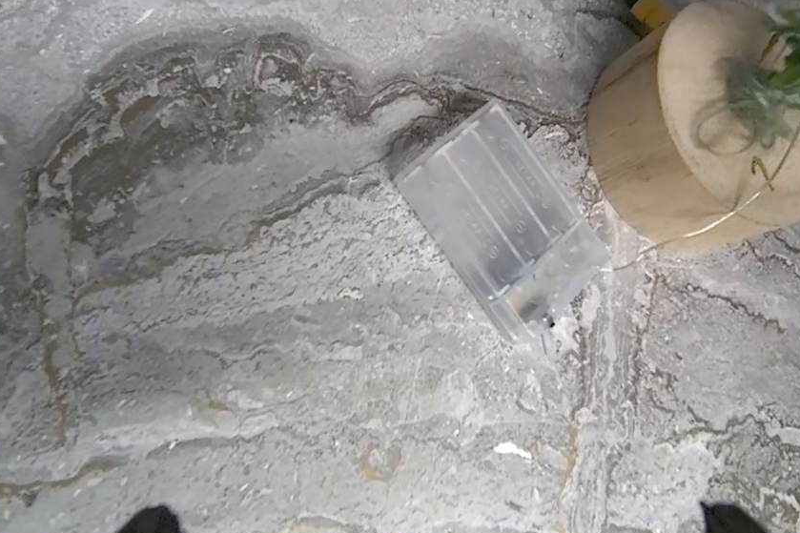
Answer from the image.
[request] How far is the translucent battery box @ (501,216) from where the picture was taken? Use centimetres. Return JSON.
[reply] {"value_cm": 24.0}
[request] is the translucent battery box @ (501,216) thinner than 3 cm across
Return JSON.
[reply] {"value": false}
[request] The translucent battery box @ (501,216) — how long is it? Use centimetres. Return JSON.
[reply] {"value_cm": 7.6}
